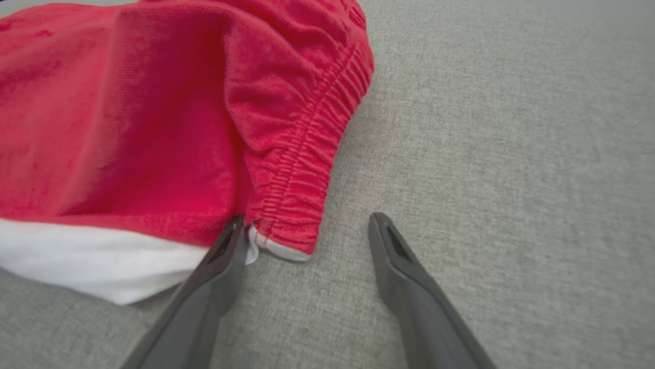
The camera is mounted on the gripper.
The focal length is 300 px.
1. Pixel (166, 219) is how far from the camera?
3.7 inches
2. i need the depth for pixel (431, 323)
2.6 inches
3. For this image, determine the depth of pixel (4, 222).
3.5 inches
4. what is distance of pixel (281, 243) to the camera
3.7 inches
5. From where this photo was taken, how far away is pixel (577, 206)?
4.2 inches
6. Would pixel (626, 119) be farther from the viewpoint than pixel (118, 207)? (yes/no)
yes
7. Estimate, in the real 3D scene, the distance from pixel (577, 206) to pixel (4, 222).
7.9 inches
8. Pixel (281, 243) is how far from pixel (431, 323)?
1.9 inches
